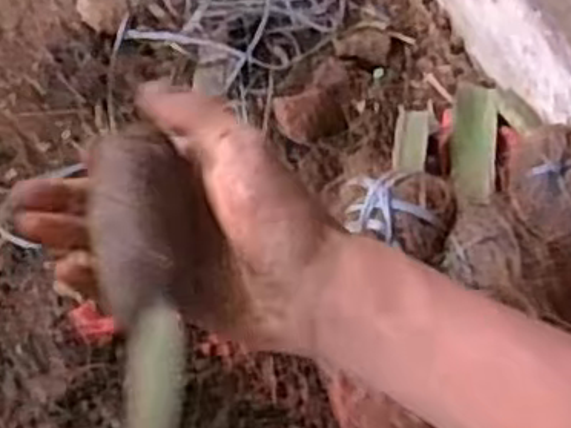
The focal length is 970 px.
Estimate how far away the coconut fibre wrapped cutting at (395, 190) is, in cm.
82.0
